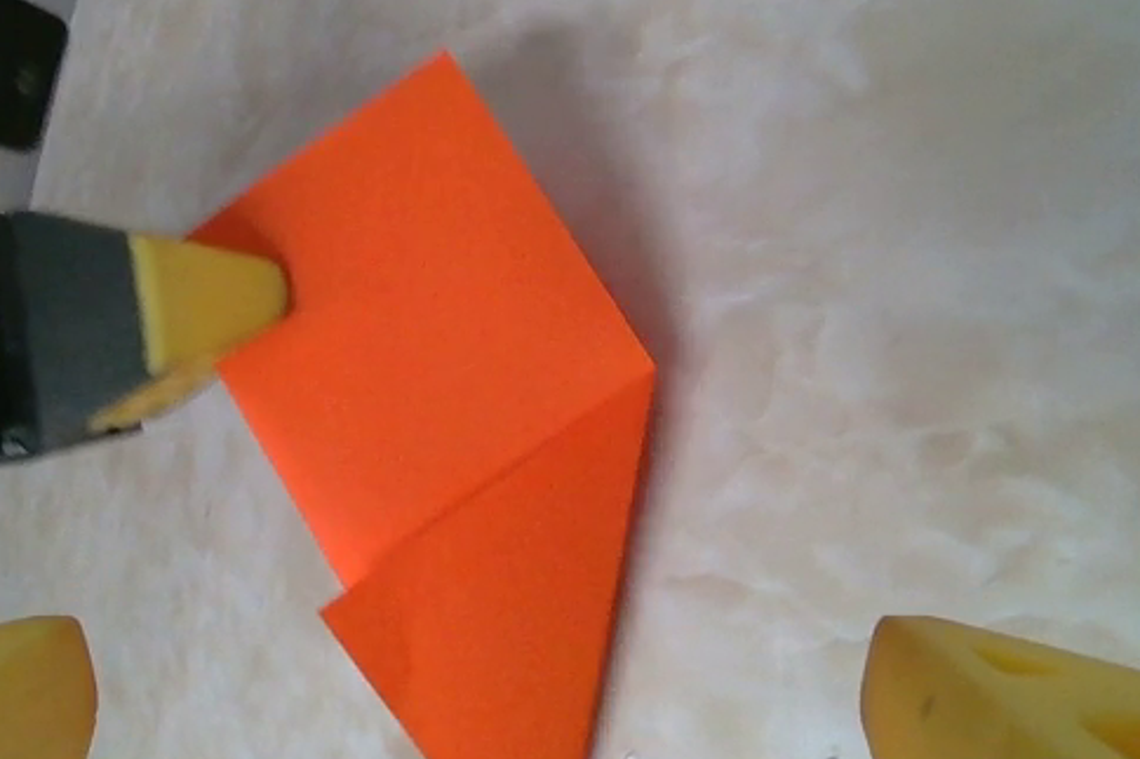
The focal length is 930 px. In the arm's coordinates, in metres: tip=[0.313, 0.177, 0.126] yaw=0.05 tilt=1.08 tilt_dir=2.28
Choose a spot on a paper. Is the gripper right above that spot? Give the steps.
Paper: pixel (445, 400)
Going straight down, the gripper lands at: (959, 643)
Error right in the picture ≈ -0.098 m
Error up in the picture ≈ 0.056 m
Picture right, in the arm's axes = (cos(yaw), sin(yaw)) = (cos(0.05), sin(0.05)) = (0.999, 0.050)
Picture up, in the arm's axes = (-sin(yaw), cos(yaw)) = (-0.050, 0.999)
Move = error right × picture right + error up × picture up = -0.098 × (0.999, 0.050) + 0.056 × (-0.050, 0.999) = (-0.101, 0.051) m
Target = tip + move = (0.313, 0.177) + (-0.101, 0.051) = (0.212, 0.228) m
Distance to move = √((-0.101)² + 0.051²) = 0.113 m
Lined up (within 0.02 m)? 0.113 ≥ 0.02, so no
